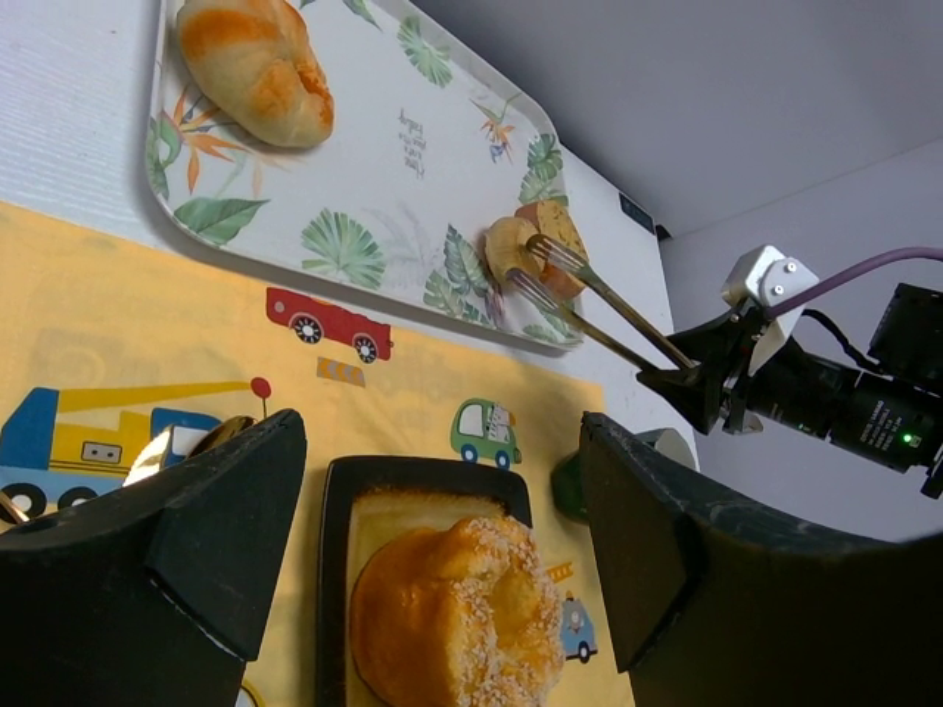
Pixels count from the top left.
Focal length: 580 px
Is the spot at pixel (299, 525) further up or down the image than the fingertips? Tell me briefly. In the image, the spot at pixel (299, 525) appears further down.
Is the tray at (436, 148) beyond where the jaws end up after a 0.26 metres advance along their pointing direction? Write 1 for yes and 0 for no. 1
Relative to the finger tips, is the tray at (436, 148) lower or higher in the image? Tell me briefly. In the image, the tray at (436, 148) appears higher than the finger tips.
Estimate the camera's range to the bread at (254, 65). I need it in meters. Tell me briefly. The depth at the bread at (254, 65) is 0.346 metres.
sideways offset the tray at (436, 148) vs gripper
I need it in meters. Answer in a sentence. The arm's lateral step to align the jaws with the tray at (436, 148) is 0.019 metres left.
